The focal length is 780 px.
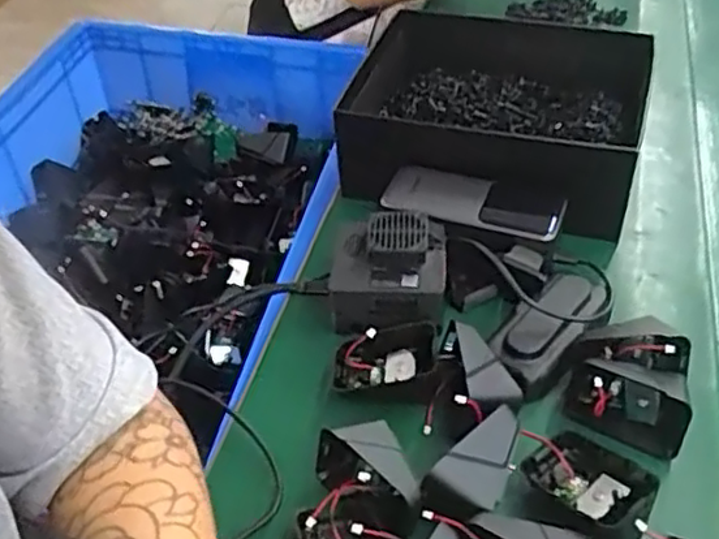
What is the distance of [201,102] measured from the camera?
1.011m

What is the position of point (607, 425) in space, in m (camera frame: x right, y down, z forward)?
(0.153, 0.096, 0.477)

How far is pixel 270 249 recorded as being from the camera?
797 millimetres

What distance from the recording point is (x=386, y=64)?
2.403ft

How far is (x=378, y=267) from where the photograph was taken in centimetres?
52.7

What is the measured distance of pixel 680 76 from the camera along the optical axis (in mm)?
786

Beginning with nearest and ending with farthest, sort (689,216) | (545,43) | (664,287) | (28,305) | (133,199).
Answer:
1. (28,305)
2. (664,287)
3. (689,216)
4. (545,43)
5. (133,199)

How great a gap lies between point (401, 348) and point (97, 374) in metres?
0.209

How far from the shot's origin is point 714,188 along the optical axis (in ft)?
2.176

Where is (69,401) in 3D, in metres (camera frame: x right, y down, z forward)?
(-0.123, 0.056, 0.333)

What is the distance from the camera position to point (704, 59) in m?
0.977

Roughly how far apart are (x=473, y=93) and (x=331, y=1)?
0.358 metres

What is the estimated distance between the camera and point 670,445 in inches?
17.97

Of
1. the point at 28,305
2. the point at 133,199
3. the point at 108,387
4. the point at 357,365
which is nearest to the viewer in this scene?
the point at 28,305

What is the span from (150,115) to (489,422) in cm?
73.5

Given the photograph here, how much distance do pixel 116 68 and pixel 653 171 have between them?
685mm

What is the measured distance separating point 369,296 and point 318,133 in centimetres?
49.4

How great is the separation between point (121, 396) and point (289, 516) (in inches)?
5.42

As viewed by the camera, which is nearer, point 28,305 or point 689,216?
point 28,305

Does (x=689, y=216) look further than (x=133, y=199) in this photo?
No

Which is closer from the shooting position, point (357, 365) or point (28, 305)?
point (28, 305)

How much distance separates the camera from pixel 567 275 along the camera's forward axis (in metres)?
0.545

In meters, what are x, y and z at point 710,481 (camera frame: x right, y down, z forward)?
(0.213, 0.128, 0.468)
